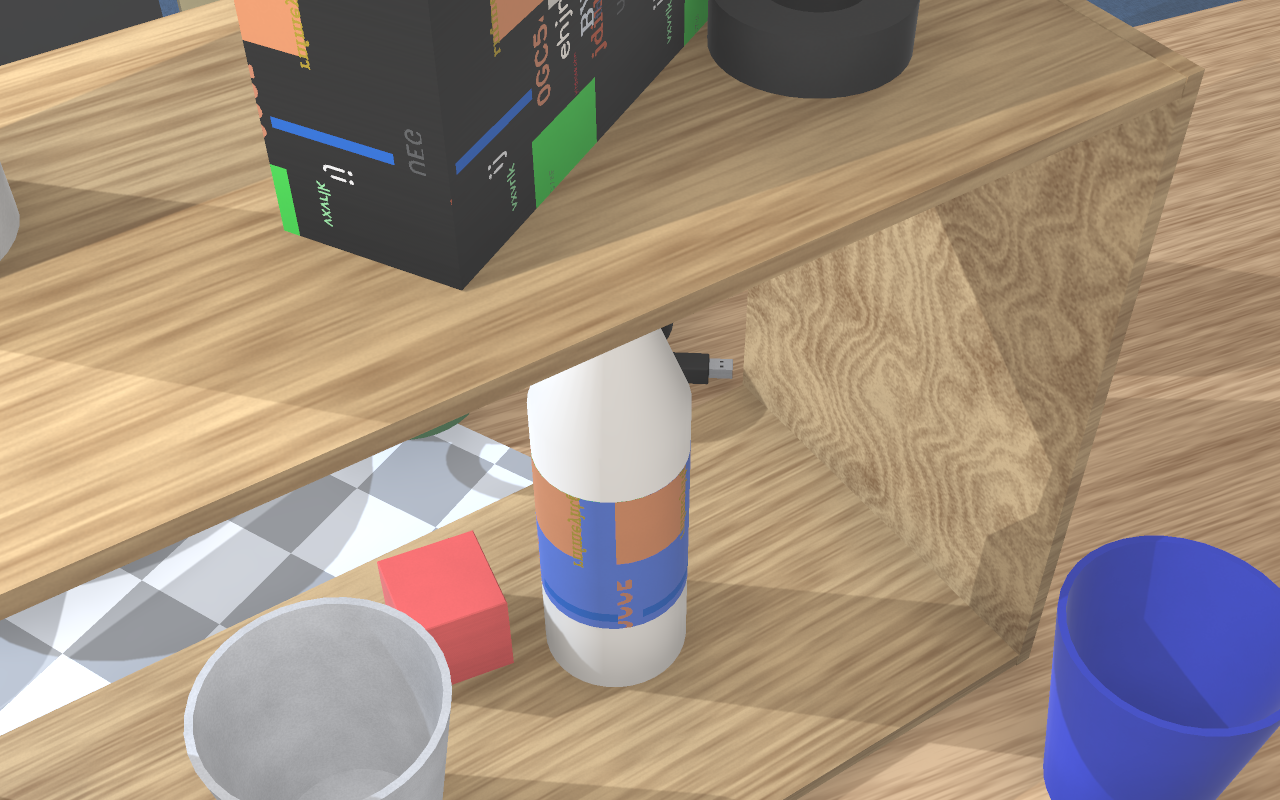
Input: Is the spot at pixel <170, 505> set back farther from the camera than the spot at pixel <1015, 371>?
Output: No.
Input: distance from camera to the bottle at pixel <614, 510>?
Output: 21.2 in.
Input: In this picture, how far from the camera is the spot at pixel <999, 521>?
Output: 23.6 in.
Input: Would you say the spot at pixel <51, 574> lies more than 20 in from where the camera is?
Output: No.
